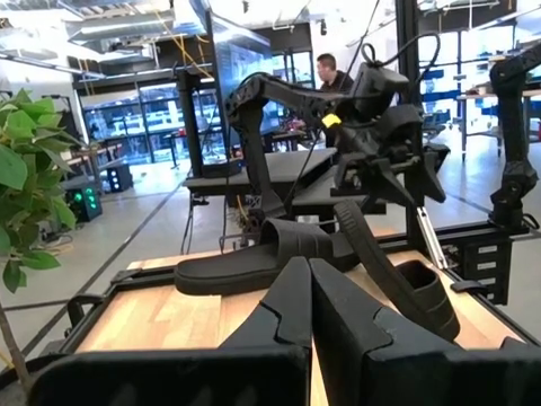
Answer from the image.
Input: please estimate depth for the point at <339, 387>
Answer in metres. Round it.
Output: 0.07 m
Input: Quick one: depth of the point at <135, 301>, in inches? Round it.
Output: 32 in
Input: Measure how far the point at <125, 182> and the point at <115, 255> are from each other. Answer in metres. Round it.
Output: 2.43 m
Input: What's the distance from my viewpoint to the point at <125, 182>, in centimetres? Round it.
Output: 552 cm
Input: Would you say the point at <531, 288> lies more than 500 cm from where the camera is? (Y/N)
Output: N
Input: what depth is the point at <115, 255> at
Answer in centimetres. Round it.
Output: 335 cm
